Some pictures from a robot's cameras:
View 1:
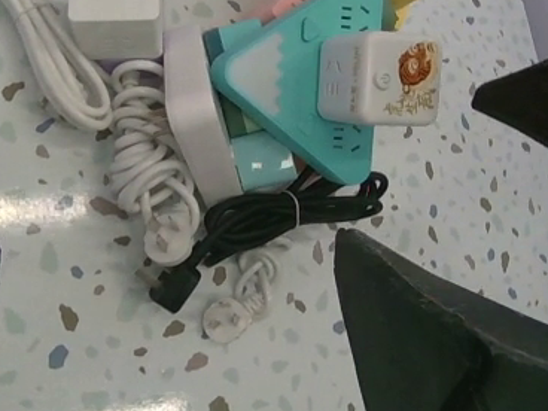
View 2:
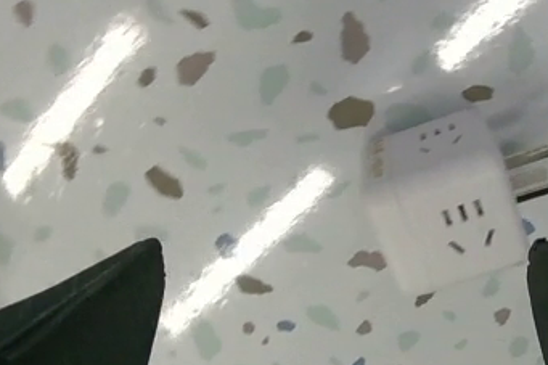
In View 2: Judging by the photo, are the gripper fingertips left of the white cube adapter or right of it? left
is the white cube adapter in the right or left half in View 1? left
